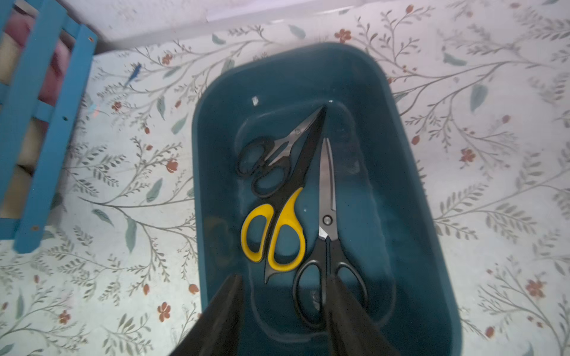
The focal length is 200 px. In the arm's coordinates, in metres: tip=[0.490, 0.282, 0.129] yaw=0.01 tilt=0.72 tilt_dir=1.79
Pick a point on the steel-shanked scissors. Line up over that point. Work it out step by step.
Steel-shanked scissors: at (317, 260)
Going straight down, the gripper lands at: (302, 257)
Error right in the image ≈ 0.015 m
Error up in the image ≈ -0.002 m
Image right, in the arm's axes = (cos(yaw), sin(yaw)) = (cos(0.01), sin(0.01)) = (1.000, 0.010)
Image up, in the arm's axes = (-sin(yaw), cos(yaw)) = (-0.010, 1.000)
Move = error right × image right + error up × image up = 0.015 × (1.000, 0.010) + (-0.002) × (-0.010, 1.000) = (0.015, -0.002) m
Target = tip + move = (0.490, 0.282) + (0.015, -0.002) = (0.505, 0.280) m
Length of the move = √(0.015² + (-0.002)²) = 0.015 m
Lined up to begin with (within 0.02 m)? 0.015 < 0.02, so yes
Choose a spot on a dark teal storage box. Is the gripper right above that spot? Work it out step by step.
Dark teal storage box: at (329, 74)
Going straight down, the gripper lands at: (302, 257)
Error right in the image ≈ 0.033 m
Error up in the image ≈ 0.166 m
Image right, in the arm's axes = (cos(yaw), sin(yaw)) = (cos(0.01), sin(0.01)) = (1.000, 0.010)
Image up, in the arm's axes = (-sin(yaw), cos(yaw)) = (-0.010, 1.000)
Move = error right × image right + error up × image up = 0.033 × (1.000, 0.010) + 0.166 × (-0.010, 1.000) = (0.031, 0.166) m
Target = tip + move = (0.490, 0.282) + (0.031, 0.166) = (0.521, 0.448) m
Length of the move = √(0.031² + 0.166²) = 0.169 m
Lined up (within 0.02 m)? 0.169 ≥ 0.02, so no
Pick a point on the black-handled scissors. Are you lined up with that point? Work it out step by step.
Black-handled scissors: at (262, 167)
Going straight down, the gripper lands at: (302, 257)
Error right in the image ≈ -0.044 m
Error up in the image ≈ 0.087 m
Image right, in the arm's axes = (cos(yaw), sin(yaw)) = (cos(0.01), sin(0.01)) = (1.000, 0.010)
Image up, in the arm's axes = (-sin(yaw), cos(yaw)) = (-0.010, 1.000)
Move = error right × image right + error up × image up = -0.044 × (1.000, 0.010) + 0.087 × (-0.010, 1.000) = (-0.045, 0.087) m
Target = tip + move = (0.490, 0.282) + (-0.045, 0.087) = (0.445, 0.369) m
Length of the move = √((-0.045)² + 0.087²) = 0.098 m
Lined up (within 0.02 m)? 0.098 ≥ 0.02, so no
